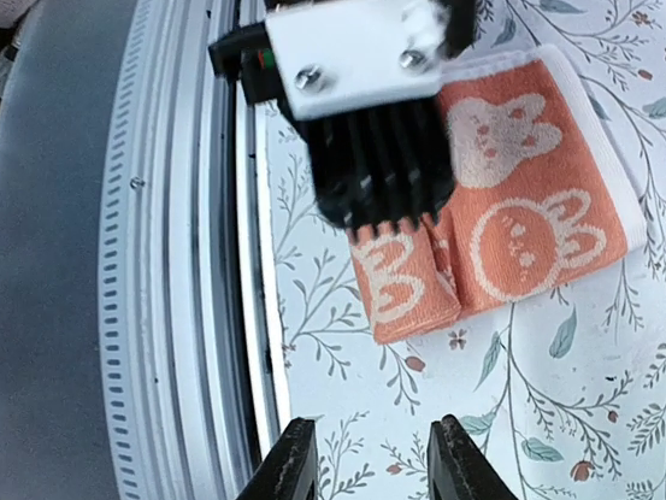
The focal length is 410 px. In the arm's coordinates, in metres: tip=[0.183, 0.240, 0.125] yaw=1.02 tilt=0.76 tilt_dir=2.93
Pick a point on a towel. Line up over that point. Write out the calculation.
Towel: pixel (542, 211)
Where the gripper would land: (440, 378)
Offset right in the picture ≈ 0.057 m
Offset up in the picture ≈ 0.077 m
Picture right, in the arm's axes = (cos(yaw), sin(yaw)) = (cos(1.02), sin(1.02)) = (0.523, 0.852)
Picture up, in the arm's axes = (-sin(yaw), cos(yaw)) = (-0.852, 0.523)
Move = offset right * picture right + offset up * picture up = 0.057 * (0.523, 0.852) + 0.077 * (-0.852, 0.523) = (-0.036, 0.089) m
Goal = tip + move = (0.183, 0.240) + (-0.036, 0.089) = (0.147, 0.329) m
Distance to move = sqrt((-0.036)^2 + 0.089^2) = 0.096 m
Lined up already (within 0.02 m)? 0.096 >= 0.02, so no
